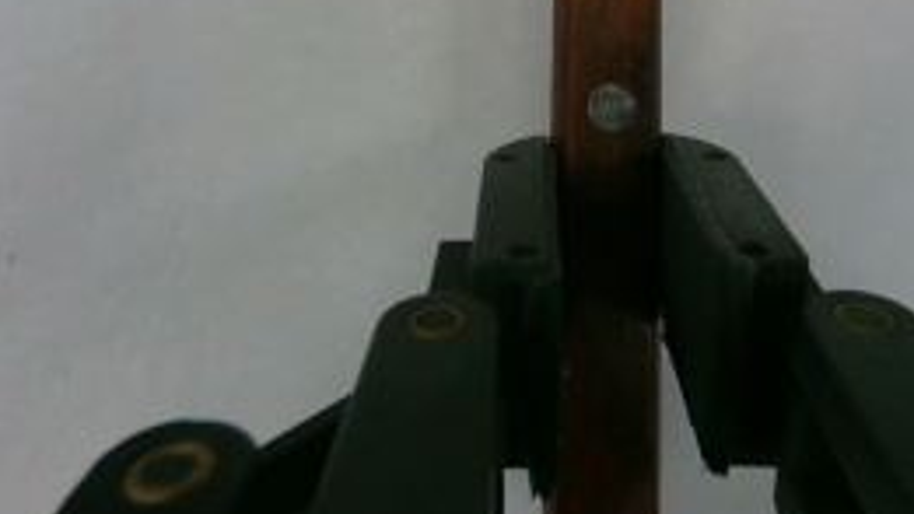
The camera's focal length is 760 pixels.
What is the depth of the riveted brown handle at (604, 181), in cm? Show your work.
Real size ≈ 1.1 cm
Opposite edges: (561, 181), (655, 182)
Apparent size = √((655 − 561)² + (182 − 181)²) = 94 px
Depth = focal length × real size ÷ apparent size = 760 × 1.1 ÷ 94 = 8.9 cm
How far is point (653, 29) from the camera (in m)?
0.086
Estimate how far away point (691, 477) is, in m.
0.130
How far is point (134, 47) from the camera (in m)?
0.120
